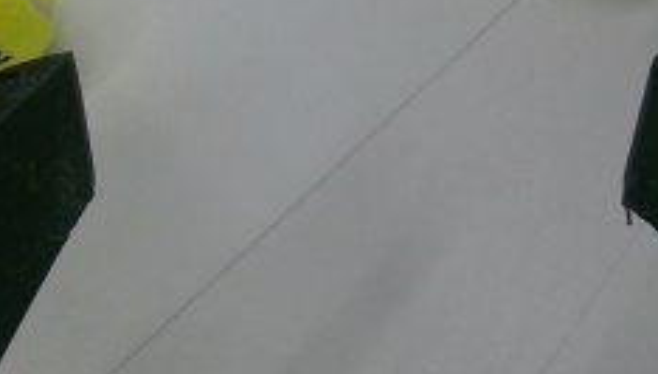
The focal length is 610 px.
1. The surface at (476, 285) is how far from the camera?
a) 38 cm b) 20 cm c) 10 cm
b
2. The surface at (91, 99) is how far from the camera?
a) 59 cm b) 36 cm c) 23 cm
c
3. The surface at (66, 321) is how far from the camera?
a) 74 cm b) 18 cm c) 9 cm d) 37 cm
b
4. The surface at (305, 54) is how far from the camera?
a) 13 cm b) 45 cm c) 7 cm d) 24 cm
d
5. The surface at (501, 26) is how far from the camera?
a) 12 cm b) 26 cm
b
